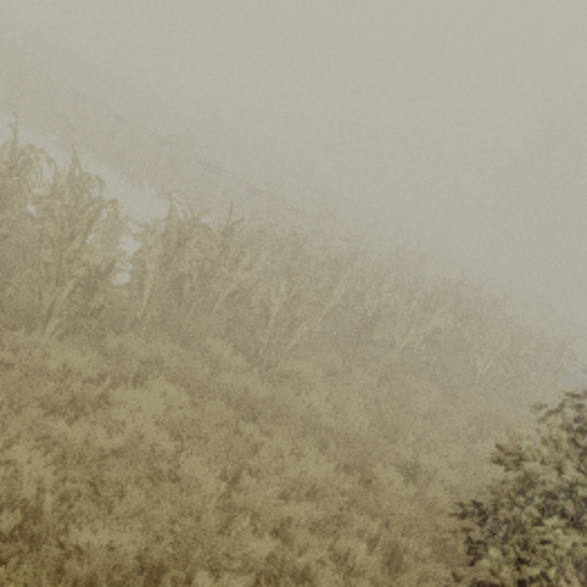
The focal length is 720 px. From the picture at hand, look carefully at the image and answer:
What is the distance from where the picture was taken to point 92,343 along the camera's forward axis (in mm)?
8643

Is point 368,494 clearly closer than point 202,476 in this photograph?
No

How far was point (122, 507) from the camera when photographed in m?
5.18

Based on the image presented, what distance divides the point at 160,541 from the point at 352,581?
61.7 inches

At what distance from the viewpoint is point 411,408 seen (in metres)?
11.9

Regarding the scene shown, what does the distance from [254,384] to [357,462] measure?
159cm

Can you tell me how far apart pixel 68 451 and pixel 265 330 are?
17.5 ft

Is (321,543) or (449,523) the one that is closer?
(321,543)

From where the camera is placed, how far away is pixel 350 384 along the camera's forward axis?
11661 mm

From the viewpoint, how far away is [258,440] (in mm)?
8172

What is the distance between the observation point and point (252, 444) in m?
8.20

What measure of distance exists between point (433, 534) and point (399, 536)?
30.1 inches

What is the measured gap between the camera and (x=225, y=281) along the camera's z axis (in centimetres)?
1110

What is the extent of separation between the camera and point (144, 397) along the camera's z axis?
730cm

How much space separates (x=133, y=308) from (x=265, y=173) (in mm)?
30851

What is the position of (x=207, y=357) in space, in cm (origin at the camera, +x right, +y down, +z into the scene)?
(-111, 95, 1001)

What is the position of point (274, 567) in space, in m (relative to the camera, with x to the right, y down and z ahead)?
(-0.15, 2.36, 5.92)

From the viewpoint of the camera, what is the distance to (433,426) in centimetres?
1161

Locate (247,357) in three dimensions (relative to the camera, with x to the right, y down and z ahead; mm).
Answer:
(-619, 1026, 10820)
